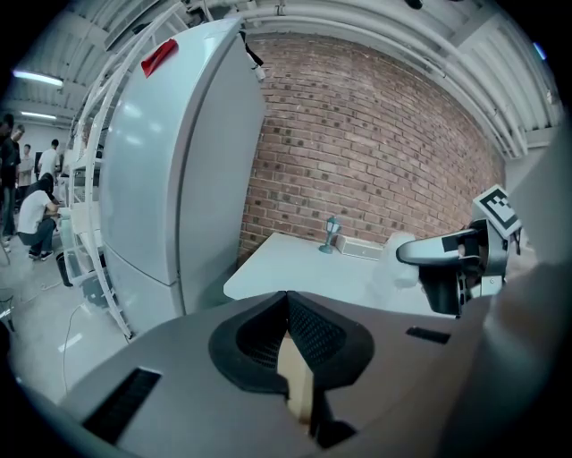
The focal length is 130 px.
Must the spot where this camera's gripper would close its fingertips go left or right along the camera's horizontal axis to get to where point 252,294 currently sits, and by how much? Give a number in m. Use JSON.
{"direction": "left", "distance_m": 0.080}

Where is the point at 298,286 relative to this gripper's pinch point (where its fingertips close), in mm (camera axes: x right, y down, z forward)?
(31, 113, 241)

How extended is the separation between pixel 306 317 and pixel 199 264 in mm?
482

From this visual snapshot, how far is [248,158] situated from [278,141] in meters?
0.24

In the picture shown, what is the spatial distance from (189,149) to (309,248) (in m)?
0.64

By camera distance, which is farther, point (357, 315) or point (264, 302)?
point (264, 302)

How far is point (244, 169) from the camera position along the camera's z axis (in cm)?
64.2

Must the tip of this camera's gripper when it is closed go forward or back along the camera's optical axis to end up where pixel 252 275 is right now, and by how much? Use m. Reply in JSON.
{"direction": "forward", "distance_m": 0.244}

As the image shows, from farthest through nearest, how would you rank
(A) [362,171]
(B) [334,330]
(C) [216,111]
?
(A) [362,171], (C) [216,111], (B) [334,330]

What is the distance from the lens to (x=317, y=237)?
83.2 centimetres

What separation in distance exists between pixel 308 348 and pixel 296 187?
2.586 feet

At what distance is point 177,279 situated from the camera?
314 mm

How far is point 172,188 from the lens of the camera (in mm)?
246

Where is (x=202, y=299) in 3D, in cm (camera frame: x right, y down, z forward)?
(-34.1, 30.3, 47.1)

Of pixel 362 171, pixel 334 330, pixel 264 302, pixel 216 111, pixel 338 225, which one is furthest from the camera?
pixel 362 171

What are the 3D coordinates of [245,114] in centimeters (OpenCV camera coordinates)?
(-16.7, -47.8, 46.3)

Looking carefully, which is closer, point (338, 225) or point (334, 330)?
point (334, 330)

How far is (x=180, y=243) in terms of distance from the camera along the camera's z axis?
320mm

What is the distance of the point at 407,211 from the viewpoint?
749 mm

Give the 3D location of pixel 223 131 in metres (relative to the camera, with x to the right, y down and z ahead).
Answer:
(-0.204, -0.318, 0.378)

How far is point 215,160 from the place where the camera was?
39.4 cm

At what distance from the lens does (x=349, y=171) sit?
74.7 cm

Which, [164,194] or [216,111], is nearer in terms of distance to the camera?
[164,194]

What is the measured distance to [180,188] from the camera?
28.1 cm

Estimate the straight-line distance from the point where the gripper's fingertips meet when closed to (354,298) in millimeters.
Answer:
330

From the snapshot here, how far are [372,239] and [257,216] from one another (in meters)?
0.77

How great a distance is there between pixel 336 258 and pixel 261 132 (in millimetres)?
859
